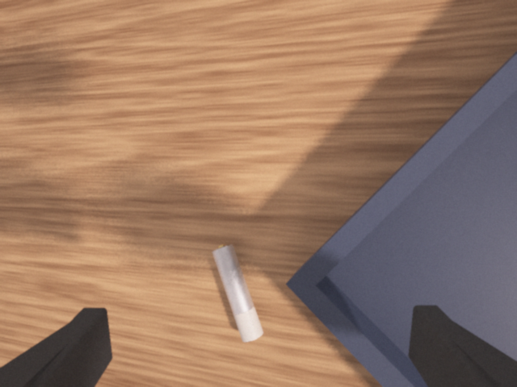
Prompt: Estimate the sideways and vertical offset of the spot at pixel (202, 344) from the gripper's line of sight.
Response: The move is 2.9 cm left and 4.4 cm down.

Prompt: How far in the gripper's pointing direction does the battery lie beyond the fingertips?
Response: That'd be 4.5 cm.

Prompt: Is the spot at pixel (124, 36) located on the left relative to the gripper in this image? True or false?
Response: True.

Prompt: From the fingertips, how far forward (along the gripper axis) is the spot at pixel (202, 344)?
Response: Around 5.3 cm forward.

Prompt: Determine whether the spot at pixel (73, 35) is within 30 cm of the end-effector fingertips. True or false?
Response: True.

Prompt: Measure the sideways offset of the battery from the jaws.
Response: 1.0 cm left or so.

